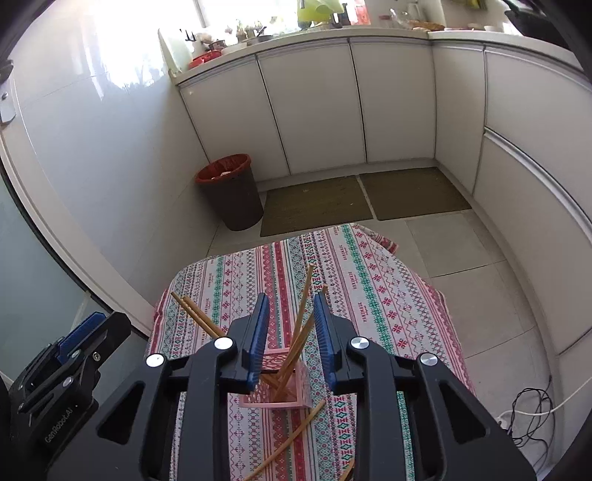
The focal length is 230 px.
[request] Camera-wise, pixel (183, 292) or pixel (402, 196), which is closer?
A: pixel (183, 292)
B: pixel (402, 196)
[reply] A
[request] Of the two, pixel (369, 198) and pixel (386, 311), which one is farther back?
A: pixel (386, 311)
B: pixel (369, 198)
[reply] B
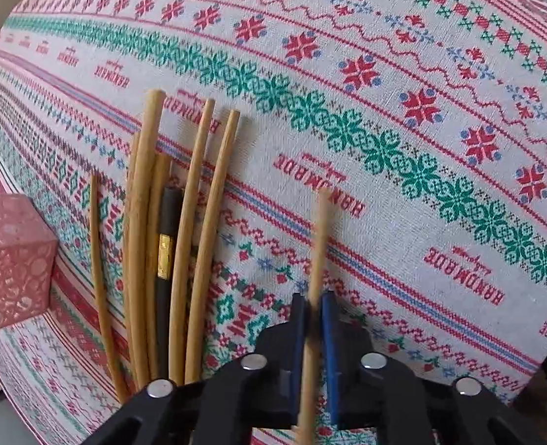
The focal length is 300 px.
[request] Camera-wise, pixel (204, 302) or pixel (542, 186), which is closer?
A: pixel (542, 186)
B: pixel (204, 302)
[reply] A
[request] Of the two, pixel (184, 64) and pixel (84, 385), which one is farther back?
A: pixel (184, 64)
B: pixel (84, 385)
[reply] B
